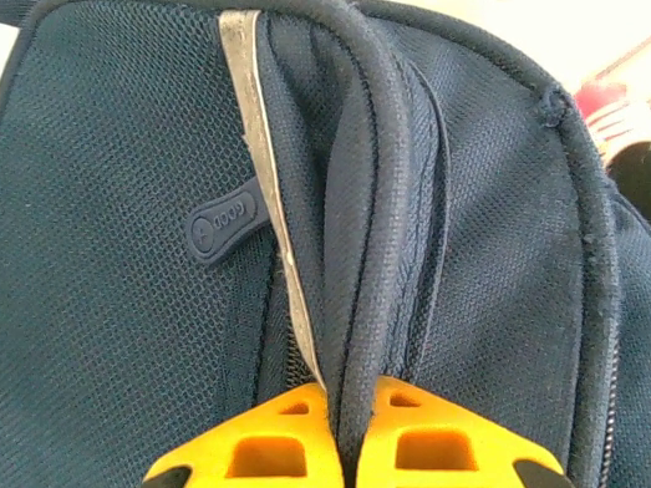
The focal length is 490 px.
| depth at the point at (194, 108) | 10.9 cm |
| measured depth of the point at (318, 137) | 9.5 cm |
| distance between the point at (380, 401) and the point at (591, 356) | 4.8 cm |
